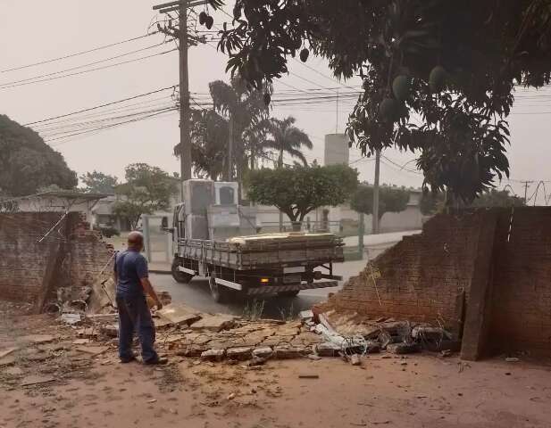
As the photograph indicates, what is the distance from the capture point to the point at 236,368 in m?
5.34

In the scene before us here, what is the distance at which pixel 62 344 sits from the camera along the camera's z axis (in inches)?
258

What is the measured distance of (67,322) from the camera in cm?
790

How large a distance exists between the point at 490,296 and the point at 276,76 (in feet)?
12.0

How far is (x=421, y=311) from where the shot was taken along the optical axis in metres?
6.25

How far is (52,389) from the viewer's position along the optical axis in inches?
189

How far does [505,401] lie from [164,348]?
3.93 meters

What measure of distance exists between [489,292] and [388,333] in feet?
4.29

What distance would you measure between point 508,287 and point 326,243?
4449mm

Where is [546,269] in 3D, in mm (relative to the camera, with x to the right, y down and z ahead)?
(3005, 620, 5465)

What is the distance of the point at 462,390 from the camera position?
458cm

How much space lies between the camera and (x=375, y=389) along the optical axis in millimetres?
4664

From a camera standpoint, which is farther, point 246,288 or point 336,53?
point 246,288

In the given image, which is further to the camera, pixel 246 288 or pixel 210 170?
pixel 210 170

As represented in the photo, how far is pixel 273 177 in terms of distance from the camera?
24688 mm

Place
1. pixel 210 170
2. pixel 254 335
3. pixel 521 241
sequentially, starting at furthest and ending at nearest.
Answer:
pixel 210 170, pixel 254 335, pixel 521 241

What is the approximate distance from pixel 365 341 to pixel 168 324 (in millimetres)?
2993

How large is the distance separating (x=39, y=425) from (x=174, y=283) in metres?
10.4

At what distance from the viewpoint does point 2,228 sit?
9.82 m

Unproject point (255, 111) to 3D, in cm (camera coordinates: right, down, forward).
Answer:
(-109, -568, 2733)

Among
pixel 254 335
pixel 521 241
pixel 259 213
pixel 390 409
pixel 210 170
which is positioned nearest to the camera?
pixel 390 409

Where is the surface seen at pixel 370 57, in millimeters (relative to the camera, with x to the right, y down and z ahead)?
(828, -1371, 4305)
